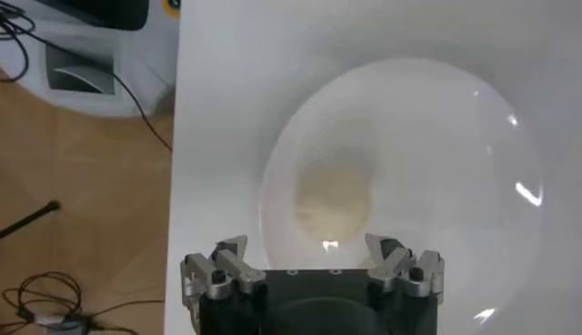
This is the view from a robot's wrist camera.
**Let me know the depth of point [442, 177].**
about 337 mm

**From this vantage point, how far off is point [238, 39]?**
about 315 mm

**Assess if the plate at [436, 164] is at a larger distance from the camera than point [40, 135]. True or false?**
false

**Does point [436, 169] lie beyond 200 mm of the camera? True or false?**
true

**I'd like the distance from the camera to point [253, 156].**
about 323 mm

**Say how far point [436, 169] is from the plate at [436, 164].**
about 6 mm

**Between point [40, 135] and point [483, 303], how far is it?**
about 1265 mm

